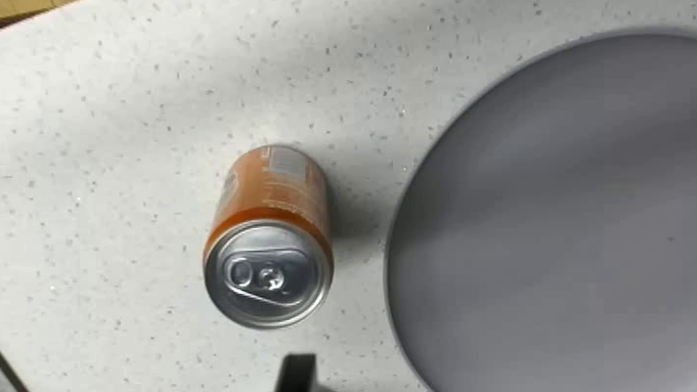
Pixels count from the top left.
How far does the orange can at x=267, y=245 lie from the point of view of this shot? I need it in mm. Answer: 300mm
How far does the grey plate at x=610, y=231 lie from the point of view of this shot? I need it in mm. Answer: 422mm
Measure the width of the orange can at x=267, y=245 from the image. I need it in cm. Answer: 5.1cm
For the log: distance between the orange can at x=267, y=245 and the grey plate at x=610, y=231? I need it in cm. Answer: 22.2cm
